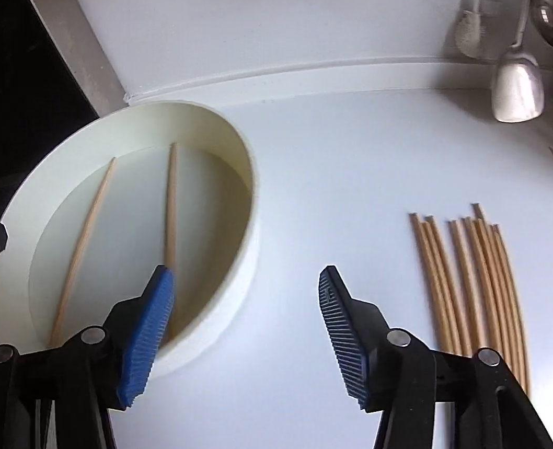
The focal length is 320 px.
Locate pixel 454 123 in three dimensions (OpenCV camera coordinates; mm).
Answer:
(220, -117, 336)

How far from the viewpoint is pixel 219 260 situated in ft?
0.84

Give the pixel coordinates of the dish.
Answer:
[244, 241]

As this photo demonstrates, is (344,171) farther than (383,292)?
Yes

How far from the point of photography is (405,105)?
36.3 cm

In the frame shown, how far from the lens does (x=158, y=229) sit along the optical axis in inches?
11.15

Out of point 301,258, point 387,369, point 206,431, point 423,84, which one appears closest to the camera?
point 387,369

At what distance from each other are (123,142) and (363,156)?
27.3cm

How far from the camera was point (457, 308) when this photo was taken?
226mm

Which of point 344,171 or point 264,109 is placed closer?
point 344,171

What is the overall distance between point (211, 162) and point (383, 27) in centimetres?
26.5

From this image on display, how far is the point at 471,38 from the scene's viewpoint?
0.980 feet

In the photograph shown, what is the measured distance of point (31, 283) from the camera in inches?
10.55

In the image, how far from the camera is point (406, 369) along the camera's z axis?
0.07m

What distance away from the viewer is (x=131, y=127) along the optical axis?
1.069ft

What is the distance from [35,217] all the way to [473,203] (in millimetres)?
473

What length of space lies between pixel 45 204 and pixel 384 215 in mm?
371

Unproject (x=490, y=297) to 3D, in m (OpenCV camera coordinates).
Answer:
(0.180, 0.064, 0.222)
